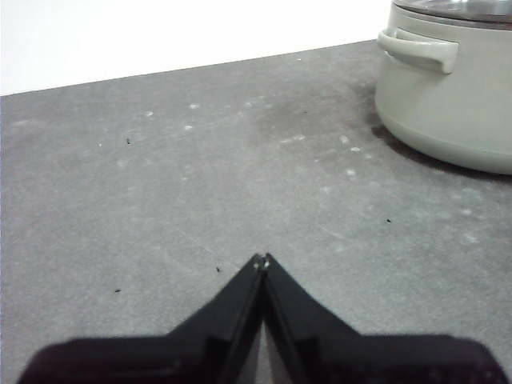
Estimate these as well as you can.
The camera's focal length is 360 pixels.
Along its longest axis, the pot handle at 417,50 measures 2.5 inches.
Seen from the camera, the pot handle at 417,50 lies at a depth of 11.5 inches.
